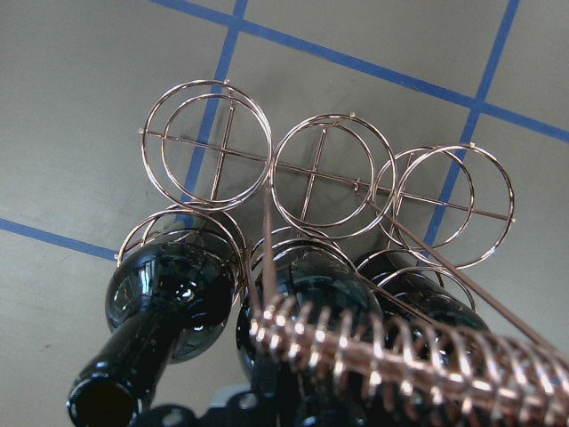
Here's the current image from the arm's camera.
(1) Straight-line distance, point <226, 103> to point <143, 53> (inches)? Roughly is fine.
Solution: 3 inches
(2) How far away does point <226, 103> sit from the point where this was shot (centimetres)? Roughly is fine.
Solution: 38 centimetres
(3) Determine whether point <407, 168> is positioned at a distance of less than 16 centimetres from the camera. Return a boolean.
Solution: False
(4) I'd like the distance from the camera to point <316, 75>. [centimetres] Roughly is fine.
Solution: 38 centimetres
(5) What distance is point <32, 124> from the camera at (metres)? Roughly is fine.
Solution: 0.37 metres
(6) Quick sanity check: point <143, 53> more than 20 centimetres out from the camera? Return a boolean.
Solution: True
